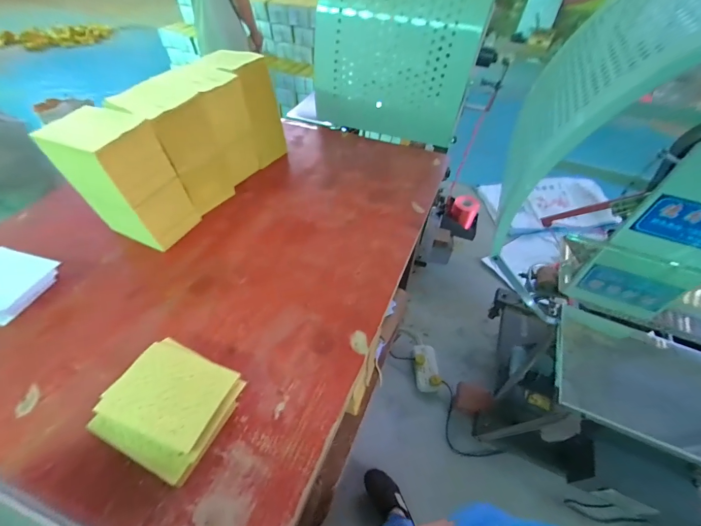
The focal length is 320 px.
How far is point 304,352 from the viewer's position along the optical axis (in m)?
0.548

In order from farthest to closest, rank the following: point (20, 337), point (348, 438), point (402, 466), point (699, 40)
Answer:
1. point (402, 466)
2. point (348, 438)
3. point (20, 337)
4. point (699, 40)

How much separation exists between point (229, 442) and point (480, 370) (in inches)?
51.95

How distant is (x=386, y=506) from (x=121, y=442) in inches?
36.98

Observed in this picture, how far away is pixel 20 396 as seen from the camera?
1.613 feet

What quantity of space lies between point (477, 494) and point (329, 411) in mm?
1147

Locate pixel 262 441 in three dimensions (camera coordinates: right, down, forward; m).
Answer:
(-0.125, 0.256, 0.459)

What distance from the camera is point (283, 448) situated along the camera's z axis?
45.5 centimetres

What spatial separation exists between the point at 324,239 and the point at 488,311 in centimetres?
109.9

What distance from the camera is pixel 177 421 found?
433mm

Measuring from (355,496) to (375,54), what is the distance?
1.463 meters

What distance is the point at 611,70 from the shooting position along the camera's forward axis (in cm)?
49.9

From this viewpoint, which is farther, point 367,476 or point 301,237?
point 367,476

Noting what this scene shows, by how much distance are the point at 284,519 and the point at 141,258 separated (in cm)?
54.9

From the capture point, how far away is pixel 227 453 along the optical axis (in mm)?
451

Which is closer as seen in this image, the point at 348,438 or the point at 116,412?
the point at 116,412

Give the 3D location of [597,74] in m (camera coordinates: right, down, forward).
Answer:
(0.407, -0.310, 0.528)

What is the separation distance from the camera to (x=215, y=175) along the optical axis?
2.459 ft

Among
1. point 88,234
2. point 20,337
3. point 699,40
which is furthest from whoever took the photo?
point 88,234

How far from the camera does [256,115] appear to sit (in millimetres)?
799

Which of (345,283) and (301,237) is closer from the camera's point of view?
(345,283)

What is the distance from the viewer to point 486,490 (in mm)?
1242

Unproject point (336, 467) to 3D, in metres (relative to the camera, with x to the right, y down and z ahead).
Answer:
(-0.038, 0.555, 0.868)
